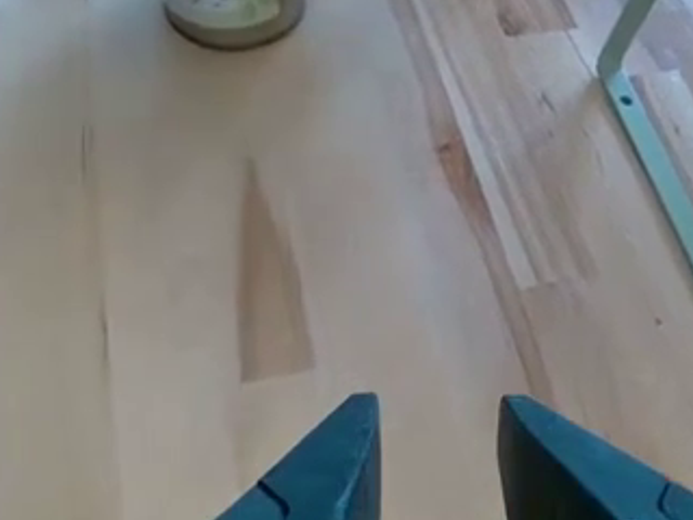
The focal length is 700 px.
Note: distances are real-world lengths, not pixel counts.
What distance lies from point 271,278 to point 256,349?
3.5 centimetres

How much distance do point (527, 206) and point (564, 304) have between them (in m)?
0.053

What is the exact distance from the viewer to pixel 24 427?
0.905ft

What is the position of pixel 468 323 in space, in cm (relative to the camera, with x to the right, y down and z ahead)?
(5.3, 2.8, 30.2)

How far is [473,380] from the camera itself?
28.9 centimetres

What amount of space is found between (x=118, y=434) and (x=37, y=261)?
3.57 inches

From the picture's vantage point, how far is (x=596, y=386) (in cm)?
28.8

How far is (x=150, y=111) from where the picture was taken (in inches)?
14.16

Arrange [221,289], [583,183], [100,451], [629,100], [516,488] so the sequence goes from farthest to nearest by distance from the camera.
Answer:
[629,100], [583,183], [221,289], [100,451], [516,488]

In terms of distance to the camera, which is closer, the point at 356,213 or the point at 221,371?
the point at 221,371

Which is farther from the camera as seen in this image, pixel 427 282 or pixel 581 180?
pixel 581 180

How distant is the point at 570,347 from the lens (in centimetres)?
29.7

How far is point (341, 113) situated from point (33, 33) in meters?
0.171

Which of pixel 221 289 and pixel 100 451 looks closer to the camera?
pixel 100 451

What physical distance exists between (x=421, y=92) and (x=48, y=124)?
18.6 centimetres

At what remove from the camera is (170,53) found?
0.380 meters

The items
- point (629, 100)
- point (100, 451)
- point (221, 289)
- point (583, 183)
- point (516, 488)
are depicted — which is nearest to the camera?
point (516, 488)

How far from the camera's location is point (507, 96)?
0.371m

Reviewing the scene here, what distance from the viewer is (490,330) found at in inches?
11.84

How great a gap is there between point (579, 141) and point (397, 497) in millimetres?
203

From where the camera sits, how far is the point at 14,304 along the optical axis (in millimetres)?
303

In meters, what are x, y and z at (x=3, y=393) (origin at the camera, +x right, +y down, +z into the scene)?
(-0.136, 0.053, 0.283)

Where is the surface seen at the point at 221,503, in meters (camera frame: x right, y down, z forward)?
(-0.047, 0.092, 0.262)
